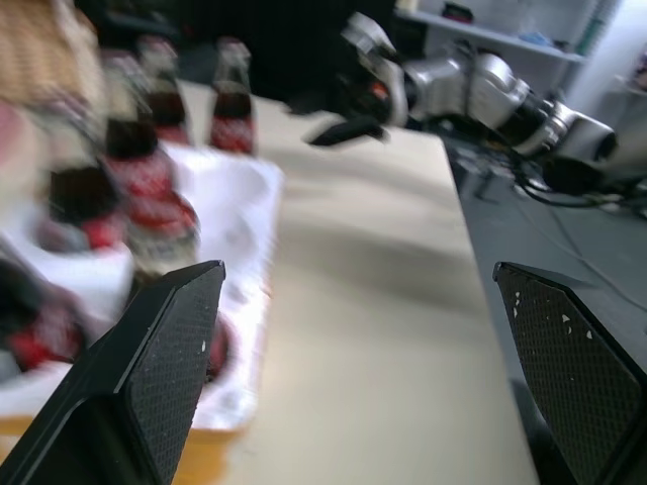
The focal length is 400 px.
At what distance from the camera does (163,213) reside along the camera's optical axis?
6.39 inches

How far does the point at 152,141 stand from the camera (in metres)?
0.315

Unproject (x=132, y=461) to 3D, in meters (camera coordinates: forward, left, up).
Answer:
(0.060, 0.029, -0.033)

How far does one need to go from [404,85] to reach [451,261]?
0.200 m

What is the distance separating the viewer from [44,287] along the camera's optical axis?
7.76 inches

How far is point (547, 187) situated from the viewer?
464 millimetres

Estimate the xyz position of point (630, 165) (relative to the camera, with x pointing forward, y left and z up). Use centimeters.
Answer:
(38.2, -30.0, 7.8)

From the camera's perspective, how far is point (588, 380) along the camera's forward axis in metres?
0.067

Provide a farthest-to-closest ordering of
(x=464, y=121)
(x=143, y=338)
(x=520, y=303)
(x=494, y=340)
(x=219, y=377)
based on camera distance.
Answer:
(x=464, y=121) → (x=494, y=340) → (x=219, y=377) → (x=520, y=303) → (x=143, y=338)

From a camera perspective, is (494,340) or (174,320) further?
(494,340)

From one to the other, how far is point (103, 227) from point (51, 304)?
66 mm

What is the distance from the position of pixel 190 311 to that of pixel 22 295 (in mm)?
153

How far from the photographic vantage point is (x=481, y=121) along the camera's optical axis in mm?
459

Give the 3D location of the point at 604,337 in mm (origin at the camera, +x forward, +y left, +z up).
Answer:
(64, -46, -15)

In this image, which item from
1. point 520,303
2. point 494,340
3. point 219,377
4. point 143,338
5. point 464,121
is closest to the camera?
point 143,338

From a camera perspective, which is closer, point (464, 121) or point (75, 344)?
point (75, 344)

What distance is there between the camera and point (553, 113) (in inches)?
16.71

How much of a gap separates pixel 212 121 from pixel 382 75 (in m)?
0.186

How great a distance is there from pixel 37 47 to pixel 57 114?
1.451 ft

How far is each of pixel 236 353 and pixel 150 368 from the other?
0.521ft

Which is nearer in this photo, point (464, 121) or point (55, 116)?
point (55, 116)

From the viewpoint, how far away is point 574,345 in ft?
0.232

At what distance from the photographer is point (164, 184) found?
331mm
